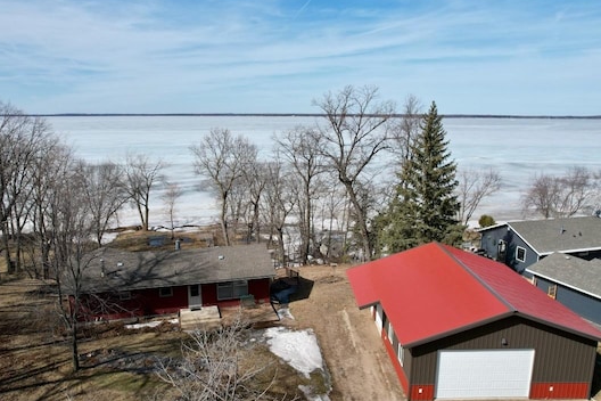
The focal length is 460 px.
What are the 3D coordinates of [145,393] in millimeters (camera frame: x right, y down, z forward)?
(-5321, 6609, 15454)

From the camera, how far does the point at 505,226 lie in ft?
109

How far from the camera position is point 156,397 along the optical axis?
49.5ft

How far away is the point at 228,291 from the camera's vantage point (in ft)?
79.0

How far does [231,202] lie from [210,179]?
16.7 metres

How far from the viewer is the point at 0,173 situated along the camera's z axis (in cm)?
2781

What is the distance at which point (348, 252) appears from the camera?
128 feet

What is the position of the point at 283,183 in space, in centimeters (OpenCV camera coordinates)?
(-155, -153, 4283)

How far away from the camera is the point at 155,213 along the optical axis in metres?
56.2

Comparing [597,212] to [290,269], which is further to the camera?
[597,212]

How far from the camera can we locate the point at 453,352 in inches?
602

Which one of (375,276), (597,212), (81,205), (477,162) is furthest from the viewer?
(477,162)

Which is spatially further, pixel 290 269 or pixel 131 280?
pixel 290 269

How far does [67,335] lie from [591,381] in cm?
2096

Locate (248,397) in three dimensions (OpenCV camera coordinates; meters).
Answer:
(-1.76, 6.67, 15.39)

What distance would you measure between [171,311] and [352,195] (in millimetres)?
14429

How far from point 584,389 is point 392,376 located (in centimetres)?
634

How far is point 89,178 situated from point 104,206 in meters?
5.41

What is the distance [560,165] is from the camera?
7776cm

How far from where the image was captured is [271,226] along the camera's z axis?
1558 inches

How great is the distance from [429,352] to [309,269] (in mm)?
17402

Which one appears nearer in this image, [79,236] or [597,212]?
[79,236]

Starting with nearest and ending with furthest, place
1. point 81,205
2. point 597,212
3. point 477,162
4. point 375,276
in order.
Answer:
point 375,276 → point 81,205 → point 597,212 → point 477,162
